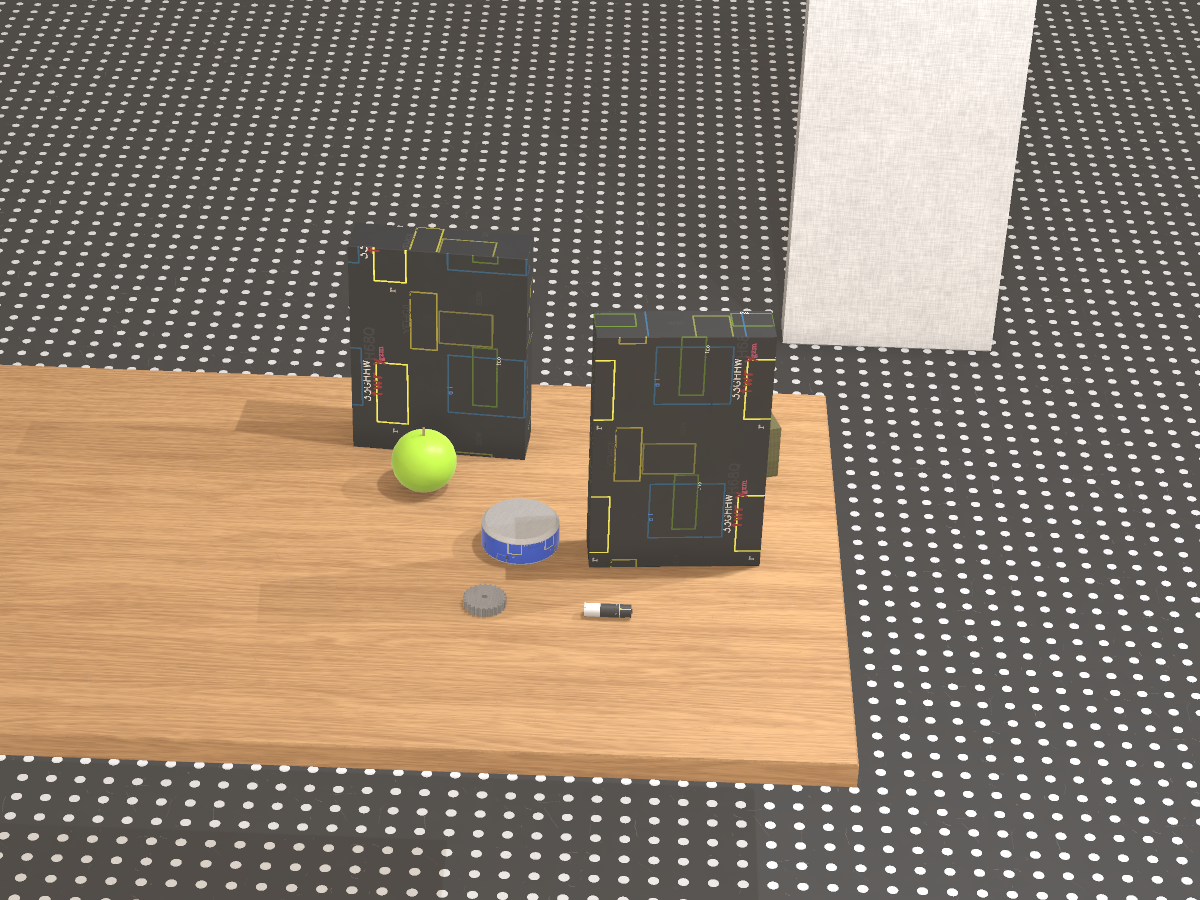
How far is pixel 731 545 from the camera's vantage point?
2769mm

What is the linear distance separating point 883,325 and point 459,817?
1.46 m

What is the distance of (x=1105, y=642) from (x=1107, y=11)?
2.40m

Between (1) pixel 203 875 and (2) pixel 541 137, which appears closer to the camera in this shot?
(1) pixel 203 875

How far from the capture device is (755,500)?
273.8 cm

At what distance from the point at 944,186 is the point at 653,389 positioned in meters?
1.89

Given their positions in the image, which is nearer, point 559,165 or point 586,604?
point 586,604

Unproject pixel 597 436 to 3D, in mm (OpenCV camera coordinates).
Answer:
(-3, -14, 2681)

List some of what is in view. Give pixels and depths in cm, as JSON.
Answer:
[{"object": "battery", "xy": [608, 610], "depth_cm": 269.3}, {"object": "box", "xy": [679, 437], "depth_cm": 268.8}]

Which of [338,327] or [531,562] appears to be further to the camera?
[338,327]

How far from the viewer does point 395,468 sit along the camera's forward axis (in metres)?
2.86

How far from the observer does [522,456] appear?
9.653ft

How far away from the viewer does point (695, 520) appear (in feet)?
9.02

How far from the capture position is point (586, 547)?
2806 millimetres

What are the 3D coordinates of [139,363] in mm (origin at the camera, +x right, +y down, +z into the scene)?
(-806, -151, 4494)

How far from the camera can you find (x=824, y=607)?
272.7cm

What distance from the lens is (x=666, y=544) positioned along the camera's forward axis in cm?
276.3

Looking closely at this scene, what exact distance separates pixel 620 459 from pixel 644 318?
0.512 ft
